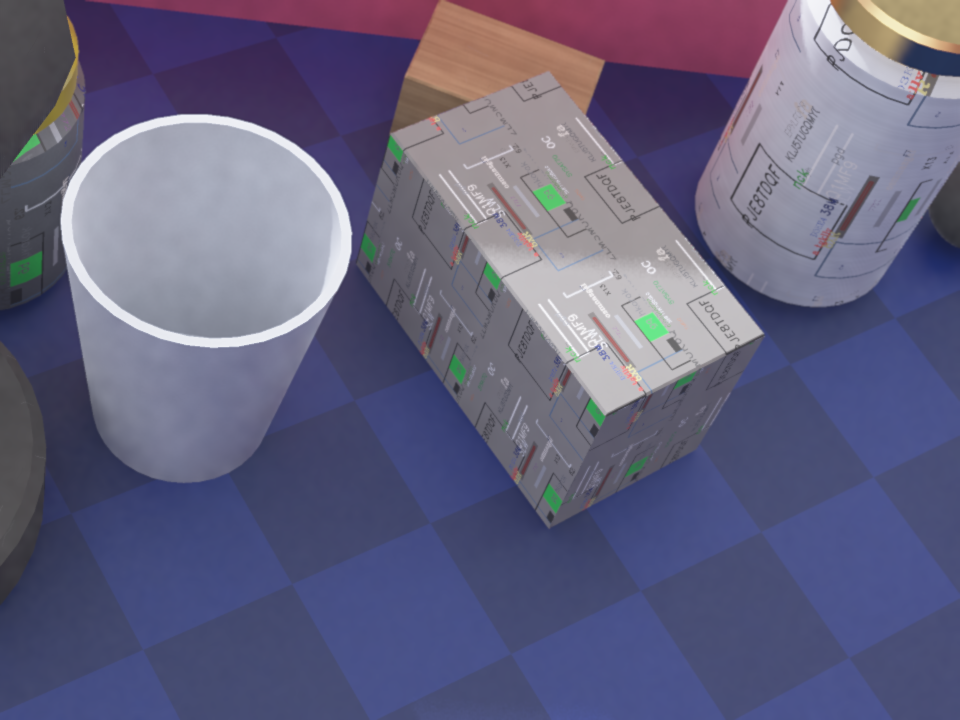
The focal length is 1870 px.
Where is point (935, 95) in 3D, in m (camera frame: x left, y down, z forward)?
(-0.149, -0.086, 0.612)

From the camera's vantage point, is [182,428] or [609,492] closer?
[182,428]

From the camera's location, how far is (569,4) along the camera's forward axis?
0.739 metres

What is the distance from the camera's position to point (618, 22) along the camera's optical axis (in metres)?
0.748

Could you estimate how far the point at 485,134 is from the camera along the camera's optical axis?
2.070 ft

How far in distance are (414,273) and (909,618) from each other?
0.689 ft

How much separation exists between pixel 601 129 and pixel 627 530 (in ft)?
0.592

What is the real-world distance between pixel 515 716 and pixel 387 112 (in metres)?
0.250

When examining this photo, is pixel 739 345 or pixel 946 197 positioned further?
pixel 946 197

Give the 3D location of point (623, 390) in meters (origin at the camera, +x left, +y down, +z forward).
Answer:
(-0.045, 0.010, 0.586)

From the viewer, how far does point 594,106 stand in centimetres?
75.2

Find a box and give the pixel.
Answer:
(551, 295)

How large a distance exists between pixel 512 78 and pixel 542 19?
6.0 centimetres

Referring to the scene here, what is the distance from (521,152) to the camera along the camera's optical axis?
63.0 centimetres

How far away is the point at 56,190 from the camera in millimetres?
602

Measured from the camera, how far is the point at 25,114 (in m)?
0.452

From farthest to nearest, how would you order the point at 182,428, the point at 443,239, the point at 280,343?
the point at 443,239 > the point at 182,428 > the point at 280,343

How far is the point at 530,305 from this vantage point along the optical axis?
0.596 m
